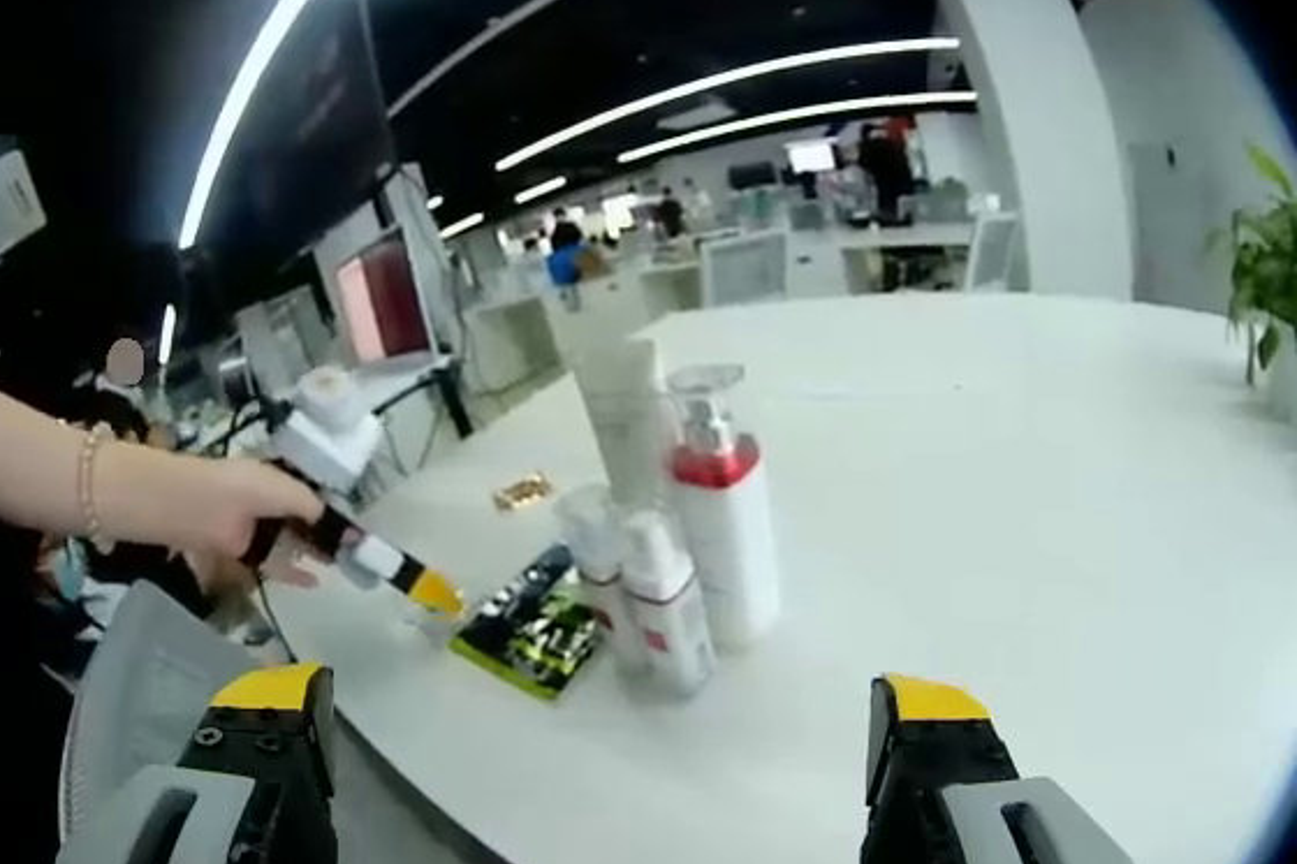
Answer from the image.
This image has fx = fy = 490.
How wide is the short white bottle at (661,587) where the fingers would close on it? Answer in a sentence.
The width across the short white bottle at (661,587) works out to 35 mm.
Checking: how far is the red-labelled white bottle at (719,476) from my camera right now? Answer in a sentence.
The red-labelled white bottle at (719,476) has a depth from the camera of 221 mm.
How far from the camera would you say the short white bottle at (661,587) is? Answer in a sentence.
The estimated depth of the short white bottle at (661,587) from the camera is 218 mm.
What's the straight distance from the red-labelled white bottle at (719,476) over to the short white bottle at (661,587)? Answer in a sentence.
The real-world distance between the red-labelled white bottle at (719,476) and the short white bottle at (661,587) is approximately 58 mm.
